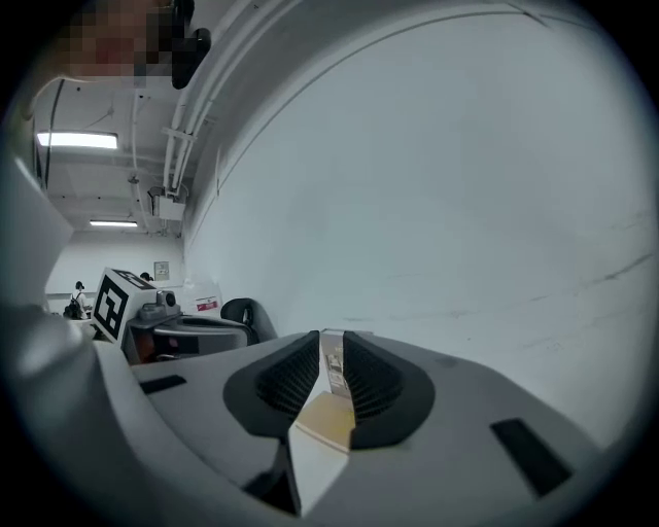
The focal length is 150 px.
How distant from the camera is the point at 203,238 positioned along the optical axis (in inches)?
65.97

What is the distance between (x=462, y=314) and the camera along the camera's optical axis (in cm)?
27.6

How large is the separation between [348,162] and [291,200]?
27.5cm

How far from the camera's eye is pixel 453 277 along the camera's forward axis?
0.29 meters

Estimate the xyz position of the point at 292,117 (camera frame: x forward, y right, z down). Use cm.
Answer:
(61.9, -19.2, -72.1)

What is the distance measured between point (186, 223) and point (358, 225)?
431.3cm

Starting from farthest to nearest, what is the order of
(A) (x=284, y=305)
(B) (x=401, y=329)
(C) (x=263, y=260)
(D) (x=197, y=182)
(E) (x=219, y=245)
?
(D) (x=197, y=182) > (E) (x=219, y=245) > (C) (x=263, y=260) > (A) (x=284, y=305) > (B) (x=401, y=329)

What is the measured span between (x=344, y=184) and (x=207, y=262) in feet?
5.99

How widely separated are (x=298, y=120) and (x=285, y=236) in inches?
22.59

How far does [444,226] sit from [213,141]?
9.694 ft

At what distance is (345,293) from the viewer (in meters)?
0.46

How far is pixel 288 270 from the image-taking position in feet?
2.02

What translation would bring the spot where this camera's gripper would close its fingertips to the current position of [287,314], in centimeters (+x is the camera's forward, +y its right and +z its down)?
(52.3, -17.6, 18.5)

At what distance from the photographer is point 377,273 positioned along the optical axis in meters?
0.40

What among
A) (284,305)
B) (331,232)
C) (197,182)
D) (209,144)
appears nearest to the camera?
(331,232)

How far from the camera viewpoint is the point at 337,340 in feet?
1.42

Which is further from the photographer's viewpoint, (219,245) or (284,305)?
(219,245)

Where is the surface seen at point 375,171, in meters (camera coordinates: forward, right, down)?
(0.400, 0.127, -0.250)

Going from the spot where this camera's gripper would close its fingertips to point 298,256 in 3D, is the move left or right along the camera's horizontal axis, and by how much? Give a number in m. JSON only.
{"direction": "left", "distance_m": 0.117}

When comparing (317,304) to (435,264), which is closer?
(435,264)

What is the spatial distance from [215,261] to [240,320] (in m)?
0.87

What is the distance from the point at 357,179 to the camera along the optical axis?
17.01 inches

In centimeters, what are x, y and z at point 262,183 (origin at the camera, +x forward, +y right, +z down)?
(75.4, -37.1, -40.8)

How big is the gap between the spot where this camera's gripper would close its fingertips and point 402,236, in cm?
33.5

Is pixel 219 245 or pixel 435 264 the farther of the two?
pixel 219 245

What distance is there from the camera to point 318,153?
0.52 metres

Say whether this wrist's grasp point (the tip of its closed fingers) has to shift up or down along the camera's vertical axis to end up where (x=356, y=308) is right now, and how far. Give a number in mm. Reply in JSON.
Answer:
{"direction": "down", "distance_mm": 91}
